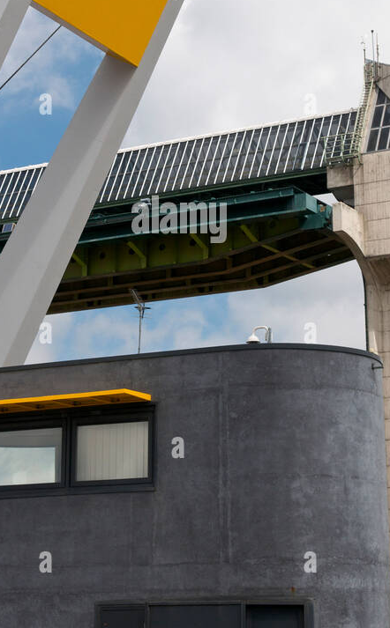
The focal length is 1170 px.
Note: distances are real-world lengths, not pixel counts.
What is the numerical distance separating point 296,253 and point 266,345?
39692 mm

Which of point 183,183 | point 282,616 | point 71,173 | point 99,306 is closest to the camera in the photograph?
point 282,616

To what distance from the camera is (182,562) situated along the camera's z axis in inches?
586

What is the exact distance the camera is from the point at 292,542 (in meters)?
14.6

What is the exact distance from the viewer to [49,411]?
52.6 ft

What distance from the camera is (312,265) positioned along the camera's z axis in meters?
56.0

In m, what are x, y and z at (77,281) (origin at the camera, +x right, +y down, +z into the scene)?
(-5.81, -1.61, 57.60)

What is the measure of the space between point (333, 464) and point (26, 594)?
4.43m

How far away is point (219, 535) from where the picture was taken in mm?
14733

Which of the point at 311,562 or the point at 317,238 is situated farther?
the point at 317,238

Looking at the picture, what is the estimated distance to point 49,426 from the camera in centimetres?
1605

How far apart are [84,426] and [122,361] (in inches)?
40.7

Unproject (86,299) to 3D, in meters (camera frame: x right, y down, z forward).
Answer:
(-5.79, -0.75, 62.11)

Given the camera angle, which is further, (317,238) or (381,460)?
(317,238)

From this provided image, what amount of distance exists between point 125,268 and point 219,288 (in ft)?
21.0

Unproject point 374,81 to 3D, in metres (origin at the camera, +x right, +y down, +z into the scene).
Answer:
(7.73, -10.02, 50.05)

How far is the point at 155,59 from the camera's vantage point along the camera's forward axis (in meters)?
21.1

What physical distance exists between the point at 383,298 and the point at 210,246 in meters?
8.22

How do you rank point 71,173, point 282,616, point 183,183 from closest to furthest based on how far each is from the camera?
point 282,616, point 71,173, point 183,183

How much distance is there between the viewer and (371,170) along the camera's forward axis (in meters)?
48.4

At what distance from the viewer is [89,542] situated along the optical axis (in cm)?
1544

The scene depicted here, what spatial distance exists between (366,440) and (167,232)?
36.9 m
